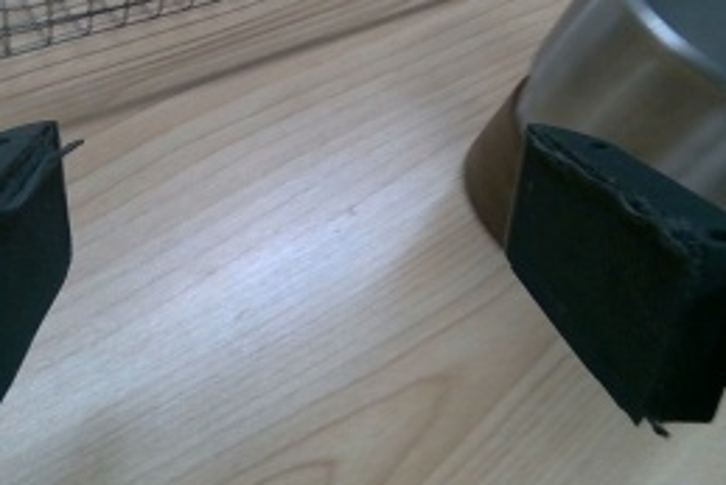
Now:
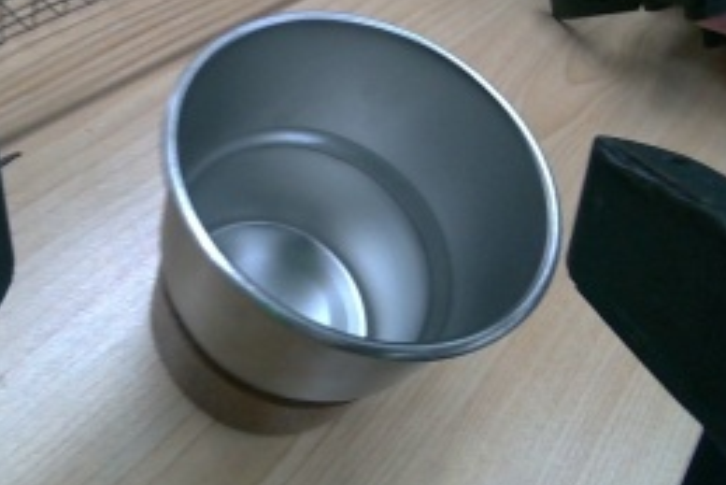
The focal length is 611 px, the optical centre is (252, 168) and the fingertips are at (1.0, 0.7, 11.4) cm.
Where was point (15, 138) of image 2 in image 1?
[333, 39]
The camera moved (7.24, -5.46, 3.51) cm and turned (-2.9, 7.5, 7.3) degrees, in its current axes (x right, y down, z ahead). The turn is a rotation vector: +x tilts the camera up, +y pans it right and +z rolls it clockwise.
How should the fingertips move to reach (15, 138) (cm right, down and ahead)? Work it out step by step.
In image 1: (333, 39)
Lens distortion: small
Corrected for the turn = (333, 39) rotated by (2.9, -7.5, -7.3) degrees = (234, 3)
Parallax in x = 234 - 15 = 219 px
Pixels from centre = 234 - 252 = -18 px
Depth = (focal length · move right - pixels from centre · move ahead) / parallax = (611 · 7.24 - (-18) · 3.51) / 219 = (4423.64 - (-63.18)) / 219 = 4486.82 / 219 = 20.5 cm
Right of the camera = (x - centre x) · depth / focal length = (15 - 252) · 20.5 / 611 = -8.0 cm
Down from the camera = (y - centre y) · depth / focal length = (138 - 168) · 20.5 / 611 = -1.0 cm
Offset = (right, down, depth) - fingertips = (-8.0, -1.0, 20.5) - (1.0, 0.7, 11.4) = (-9.0, -1.7, 9.1) cm
Between the fingers? no
